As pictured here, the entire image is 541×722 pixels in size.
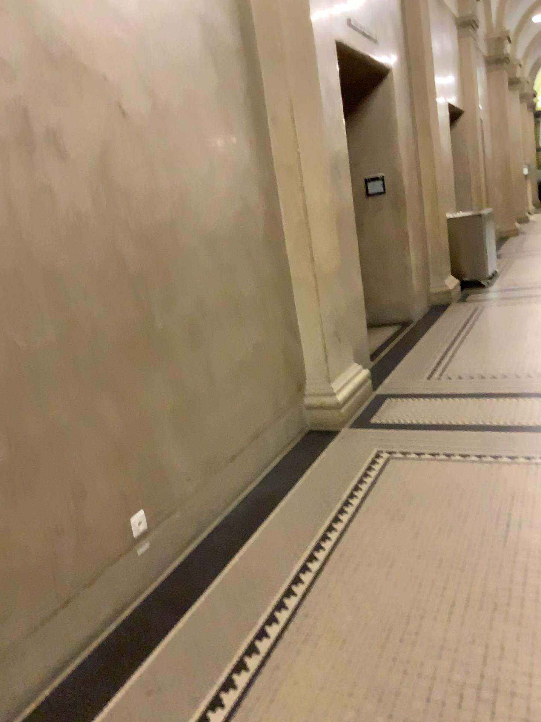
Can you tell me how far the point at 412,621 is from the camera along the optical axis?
6.77 feet

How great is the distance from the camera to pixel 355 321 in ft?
15.9

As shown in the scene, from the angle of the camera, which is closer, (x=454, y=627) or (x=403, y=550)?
(x=454, y=627)

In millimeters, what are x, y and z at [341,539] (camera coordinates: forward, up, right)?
(2644, -783, 311)

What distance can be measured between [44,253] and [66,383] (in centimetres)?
47

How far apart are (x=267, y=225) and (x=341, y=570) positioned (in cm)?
212

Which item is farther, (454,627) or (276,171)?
(276,171)

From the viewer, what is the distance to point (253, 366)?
3.46 metres

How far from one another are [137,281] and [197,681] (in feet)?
5.00

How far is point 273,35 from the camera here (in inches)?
138

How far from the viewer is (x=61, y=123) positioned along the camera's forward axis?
217cm

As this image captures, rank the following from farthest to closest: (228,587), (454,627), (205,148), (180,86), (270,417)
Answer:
(270,417), (205,148), (180,86), (228,587), (454,627)

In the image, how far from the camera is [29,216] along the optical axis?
2.02 m

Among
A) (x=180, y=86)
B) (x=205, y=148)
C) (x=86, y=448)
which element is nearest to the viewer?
(x=86, y=448)

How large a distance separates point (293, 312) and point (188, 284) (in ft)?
3.79

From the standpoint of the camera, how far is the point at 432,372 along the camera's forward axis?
4824mm

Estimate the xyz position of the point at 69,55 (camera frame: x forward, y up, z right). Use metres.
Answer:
(2.22, 1.14, -0.75)

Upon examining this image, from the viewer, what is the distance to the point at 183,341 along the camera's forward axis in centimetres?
282

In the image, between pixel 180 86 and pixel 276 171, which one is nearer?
pixel 180 86

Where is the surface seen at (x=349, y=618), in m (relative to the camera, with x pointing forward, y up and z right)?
(2.13, -0.91, 0.28)

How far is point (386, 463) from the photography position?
11.0ft

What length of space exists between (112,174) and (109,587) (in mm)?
1633

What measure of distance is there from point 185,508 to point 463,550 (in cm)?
124
